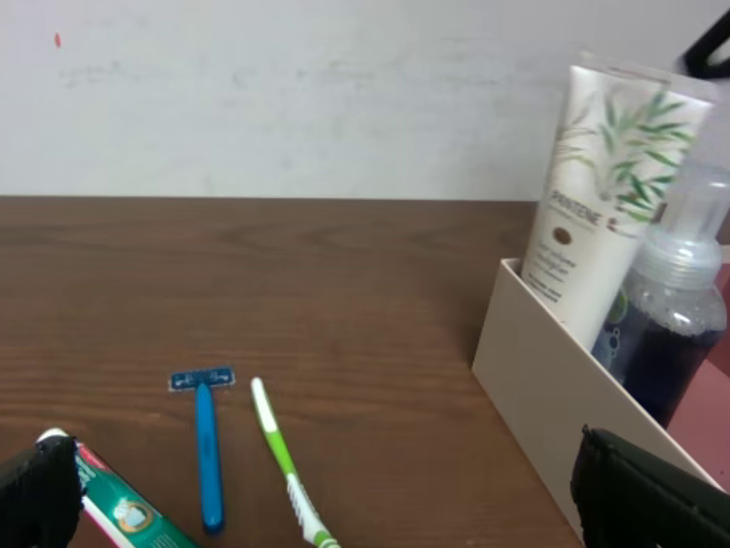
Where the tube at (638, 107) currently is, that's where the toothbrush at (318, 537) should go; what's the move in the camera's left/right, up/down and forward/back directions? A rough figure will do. Right by 15cm, up by 20cm, back by 1cm
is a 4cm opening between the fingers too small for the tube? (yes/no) Yes
